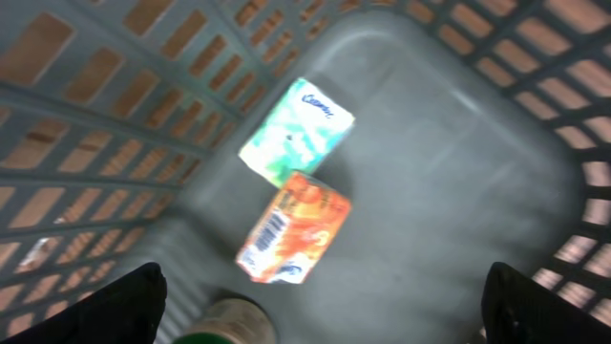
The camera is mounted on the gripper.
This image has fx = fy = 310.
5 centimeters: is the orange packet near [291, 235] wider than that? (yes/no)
yes
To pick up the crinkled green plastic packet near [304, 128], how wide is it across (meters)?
The crinkled green plastic packet near [304, 128]: about 0.051 meters.
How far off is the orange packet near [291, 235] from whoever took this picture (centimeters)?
Around 20.0 centimeters.
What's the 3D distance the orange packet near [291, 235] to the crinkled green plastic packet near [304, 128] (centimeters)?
That's roughly 7.5 centimeters.
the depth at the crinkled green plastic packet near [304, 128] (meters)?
Around 0.221 meters.
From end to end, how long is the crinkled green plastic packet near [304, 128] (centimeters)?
My estimate is 7.2 centimeters.
